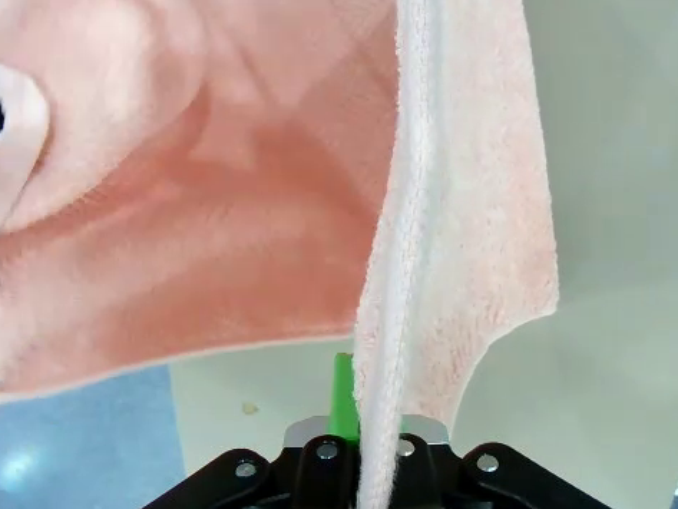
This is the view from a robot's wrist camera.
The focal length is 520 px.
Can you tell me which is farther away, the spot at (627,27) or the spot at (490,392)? The spot at (490,392).
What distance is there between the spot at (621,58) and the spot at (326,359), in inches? ~16.3 inches.
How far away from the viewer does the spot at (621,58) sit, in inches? ~15.7 inches.
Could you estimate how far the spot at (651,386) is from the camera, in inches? ~17.7 inches.
